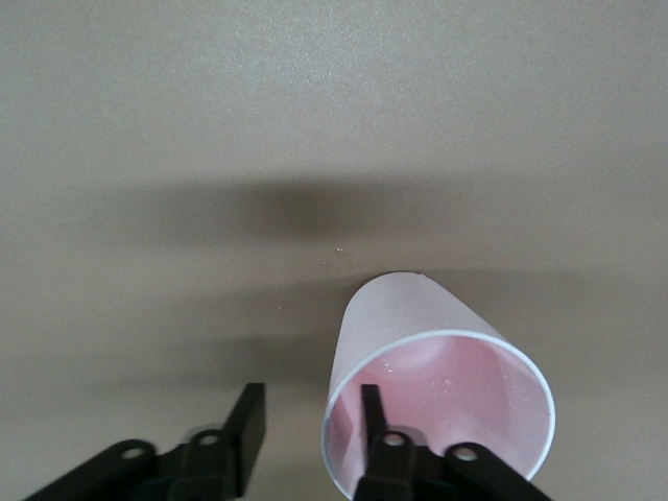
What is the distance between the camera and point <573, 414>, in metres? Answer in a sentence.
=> Point <573, 414> appears at a camera distance of 0.231 metres.
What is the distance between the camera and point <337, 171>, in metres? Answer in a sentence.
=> Point <337, 171> appears at a camera distance of 0.183 metres.
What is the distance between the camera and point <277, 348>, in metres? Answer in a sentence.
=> Point <277, 348> appears at a camera distance of 0.210 metres.
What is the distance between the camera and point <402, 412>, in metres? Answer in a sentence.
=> Point <402, 412> appears at a camera distance of 0.187 metres.
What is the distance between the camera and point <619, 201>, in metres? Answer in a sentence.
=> Point <619, 201> appears at a camera distance of 0.192 metres.
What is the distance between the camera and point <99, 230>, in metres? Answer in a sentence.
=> Point <99, 230> appears at a camera distance of 0.188 metres.
